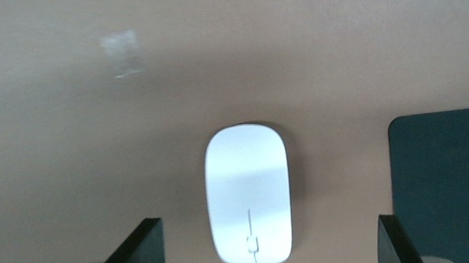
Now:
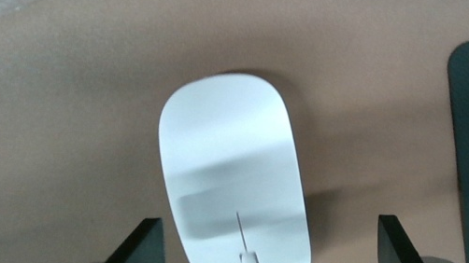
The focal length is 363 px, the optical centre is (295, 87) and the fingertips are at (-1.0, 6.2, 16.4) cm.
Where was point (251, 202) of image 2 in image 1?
[258, 203]
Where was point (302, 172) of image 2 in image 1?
[290, 187]
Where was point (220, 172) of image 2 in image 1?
[241, 182]
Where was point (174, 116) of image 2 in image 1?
[216, 147]
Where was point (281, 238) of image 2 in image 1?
[275, 229]
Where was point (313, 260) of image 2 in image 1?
[293, 247]
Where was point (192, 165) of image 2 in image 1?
[225, 176]
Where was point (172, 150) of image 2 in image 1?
[213, 167]
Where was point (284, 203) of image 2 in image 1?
[278, 206]
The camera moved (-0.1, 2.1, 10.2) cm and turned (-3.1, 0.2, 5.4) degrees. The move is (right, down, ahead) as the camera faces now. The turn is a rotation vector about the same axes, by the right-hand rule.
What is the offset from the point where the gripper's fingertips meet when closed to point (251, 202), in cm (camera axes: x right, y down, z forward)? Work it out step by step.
Same point in image 1: (258, 203)
Lens distortion: small, but the shift is too small to rely on once the turn is undone
Estimated depth ≈ 15.7 cm
Right of the camera = (x - centre x) · depth / focal length = (251 - 295) · 15.7 / 363 = -1.9 cm
Down from the camera = (y - centre y) · depth / focal length = (202 - 87) · 15.7 / 363 = 5.0 cm
Offset = (right, down, depth) - fingertips = (-1.9, 5.0, 15.7) - (-1.0, 6.2, 16.4) = (-0.9, -1.2, -0.7) cm
Between the fingers? maybe
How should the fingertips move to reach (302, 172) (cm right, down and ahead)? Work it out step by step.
Same point in image 1: (290, 187)
Lens distortion: small
Corrected for the turn = (290, 187) rotated by (3.1, -0.2, -5.4) degrees = (297, 166)
Shift in y = 166 - 172 = -6 px, too small to triangulate
Estimated depth ≈ 17.8 cm
Right of the camera = (x - centre x) · depth / focal length = (302 - 295) · 17.8 / 363 = 0.3 cm
Down from the camera = (y - centre y) · depth / focal length = (172 - 87) · 17.8 / 363 = 4.2 cm
Offset = (right, down, depth) - fingertips = (0.3, 4.2, 17.8) - (-1.0, 6.2, 16.4) = (1.3, -2.0, 1.4) cm
Between the fingers? no
